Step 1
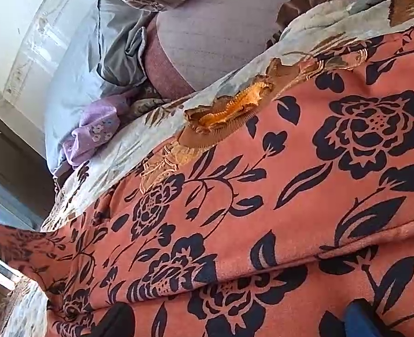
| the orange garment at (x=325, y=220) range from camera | 11.7 centimetres |
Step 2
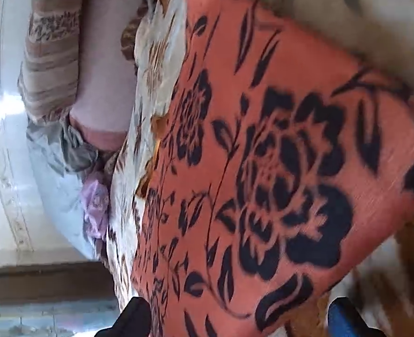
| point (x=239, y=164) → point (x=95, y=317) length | 141.1 centimetres |
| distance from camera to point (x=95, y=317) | 120.4 centimetres |
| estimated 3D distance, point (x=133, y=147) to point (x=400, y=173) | 63.9 centimetres |
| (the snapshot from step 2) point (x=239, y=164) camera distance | 13.3 centimetres |
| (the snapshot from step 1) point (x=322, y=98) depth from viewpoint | 18.6 centimetres |
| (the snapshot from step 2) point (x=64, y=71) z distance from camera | 62.5 centimetres |
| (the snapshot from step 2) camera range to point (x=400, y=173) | 5.9 centimetres |
